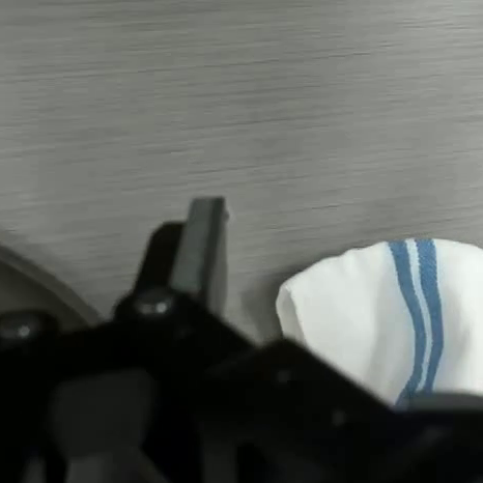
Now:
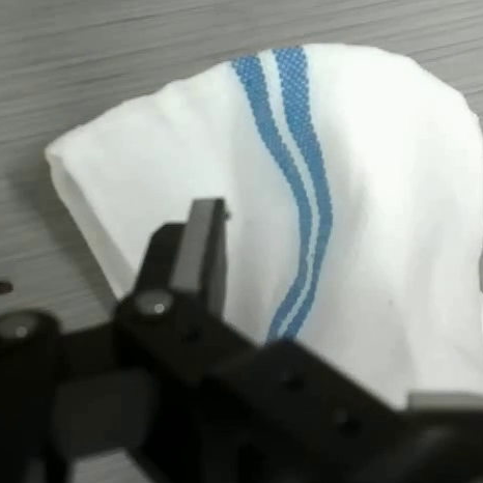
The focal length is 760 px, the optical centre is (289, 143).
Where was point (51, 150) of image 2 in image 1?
[284, 286]
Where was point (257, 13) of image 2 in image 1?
[398, 208]
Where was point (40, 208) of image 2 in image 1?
[258, 315]
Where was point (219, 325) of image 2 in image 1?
on the gripper
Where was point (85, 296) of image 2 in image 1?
hidden
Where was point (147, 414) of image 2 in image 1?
on the gripper
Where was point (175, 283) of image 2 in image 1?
on the gripper
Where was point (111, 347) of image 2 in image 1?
on the gripper
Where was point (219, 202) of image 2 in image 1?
on the gripper
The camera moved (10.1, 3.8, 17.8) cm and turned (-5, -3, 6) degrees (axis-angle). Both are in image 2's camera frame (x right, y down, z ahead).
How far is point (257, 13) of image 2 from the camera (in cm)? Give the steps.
In image 1: (398, 208)
Lens distortion: small
With the camera's turn undone = (398, 208) rotated by (5, 3, -6) degrees = (441, 128)
Parallax in x = 441 − 257 = 184 px
Pixels from centre = 441 − 289 = 152 px
Depth = (focal length × move right − pixels from centre × move ahead) ÷ parallax = (760 × 10.1 − 152 × 17.8) ÷ 184 = (7676 − 2705.6) ÷ 184 = 4970.4 ÷ 184 = 27.0 cm
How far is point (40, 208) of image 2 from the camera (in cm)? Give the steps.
In image 1: (258, 315)
Lens distortion: small
With the camera's turn undone = (258, 315) rotated by (5, 3, -6) degrees = (312, 247)
Parallax in x = 312 − 40 = 272 px
Pixels from centre = 312 − 289 = 23 px
Depth = (focal length × move right − pixels from centre × move ahead) ÷ parallax = (760 × 10.1 − 23 × 17.8) ÷ 272 = (7676 − 409.4) ÷ 272 = 7266.6 ÷ 272 = 26.7 cm
